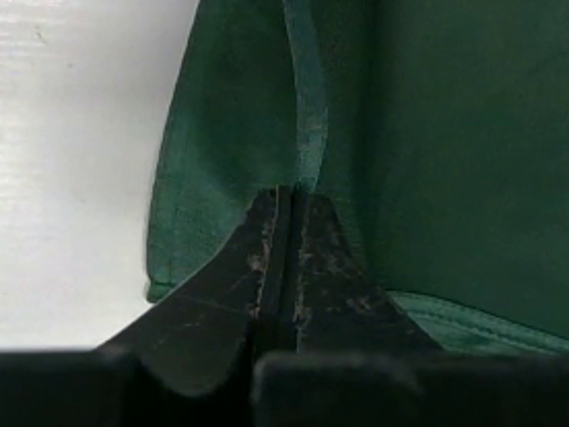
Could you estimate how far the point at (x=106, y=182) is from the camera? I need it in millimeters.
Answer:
212 mm.
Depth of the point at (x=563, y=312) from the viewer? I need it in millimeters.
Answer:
247 mm.
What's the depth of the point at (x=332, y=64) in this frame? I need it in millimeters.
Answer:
202 mm.
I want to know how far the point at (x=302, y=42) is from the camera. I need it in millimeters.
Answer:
197 mm.
